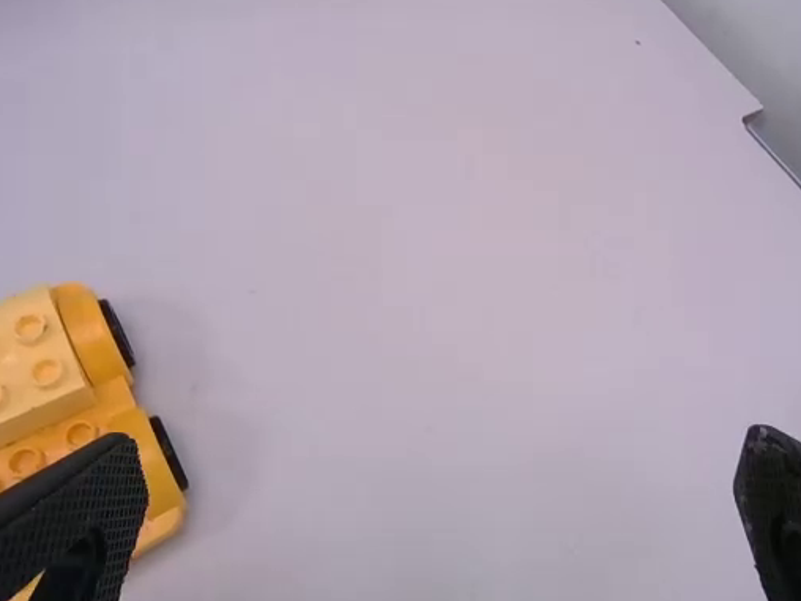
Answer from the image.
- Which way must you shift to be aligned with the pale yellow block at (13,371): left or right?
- Left
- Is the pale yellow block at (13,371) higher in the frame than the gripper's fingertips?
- Yes
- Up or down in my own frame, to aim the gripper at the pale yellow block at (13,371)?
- Down
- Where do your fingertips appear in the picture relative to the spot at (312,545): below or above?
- Above
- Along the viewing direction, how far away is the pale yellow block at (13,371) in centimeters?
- ~18.1cm
